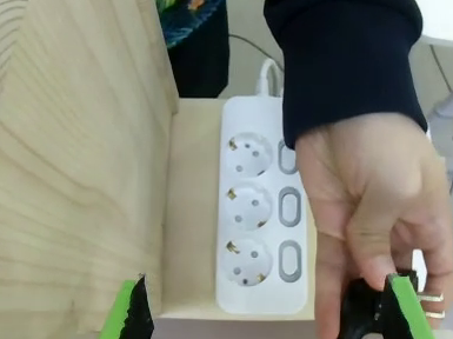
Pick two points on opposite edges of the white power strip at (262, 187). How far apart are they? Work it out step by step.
Physical size ≈ 17.9 cm
Edges: (262, 97), (262, 314)
Apparent size = 314 - 97 = 217 px
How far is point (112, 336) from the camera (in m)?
0.103
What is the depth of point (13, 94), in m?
0.103
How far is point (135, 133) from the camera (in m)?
0.254
